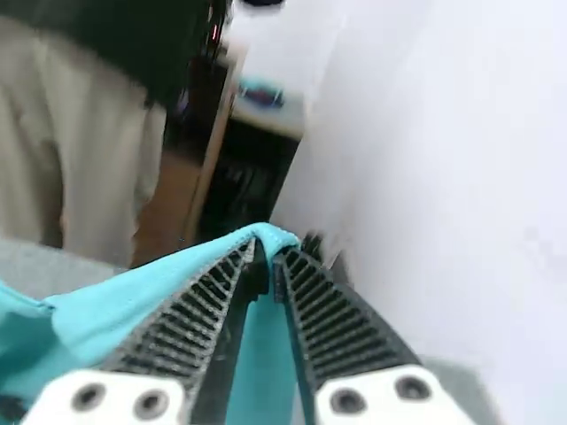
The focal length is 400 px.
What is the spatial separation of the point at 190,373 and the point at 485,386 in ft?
2.24

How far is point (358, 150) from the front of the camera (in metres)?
1.12

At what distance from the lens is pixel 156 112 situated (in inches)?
31.29

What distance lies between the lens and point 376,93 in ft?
3.57

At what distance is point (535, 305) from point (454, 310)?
15.5cm

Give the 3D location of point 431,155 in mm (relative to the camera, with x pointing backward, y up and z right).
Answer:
(-848, 107, 320)

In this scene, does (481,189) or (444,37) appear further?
(444,37)

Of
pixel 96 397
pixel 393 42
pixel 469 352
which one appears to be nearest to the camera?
pixel 96 397

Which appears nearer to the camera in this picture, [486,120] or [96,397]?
[96,397]

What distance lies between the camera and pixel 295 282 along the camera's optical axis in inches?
4.46

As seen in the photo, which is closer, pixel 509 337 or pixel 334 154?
pixel 509 337

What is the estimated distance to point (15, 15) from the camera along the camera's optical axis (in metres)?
0.63

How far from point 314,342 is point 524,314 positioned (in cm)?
62.0

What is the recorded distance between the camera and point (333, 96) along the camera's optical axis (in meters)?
1.31

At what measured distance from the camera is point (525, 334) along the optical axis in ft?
1.90

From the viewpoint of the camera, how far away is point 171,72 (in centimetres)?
76.6

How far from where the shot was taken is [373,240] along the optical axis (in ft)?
3.23

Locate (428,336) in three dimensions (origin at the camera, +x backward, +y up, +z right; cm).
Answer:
(-75.8, -24.4, 28.1)

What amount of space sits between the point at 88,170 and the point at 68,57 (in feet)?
0.67

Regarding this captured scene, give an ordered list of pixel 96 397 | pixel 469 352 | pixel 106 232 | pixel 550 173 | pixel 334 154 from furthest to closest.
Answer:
pixel 334 154 → pixel 106 232 → pixel 469 352 → pixel 550 173 → pixel 96 397

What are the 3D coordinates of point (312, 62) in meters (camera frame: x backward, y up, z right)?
(-1.374, 0.492, 0.114)

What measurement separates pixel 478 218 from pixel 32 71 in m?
0.81

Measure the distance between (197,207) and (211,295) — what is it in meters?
1.00
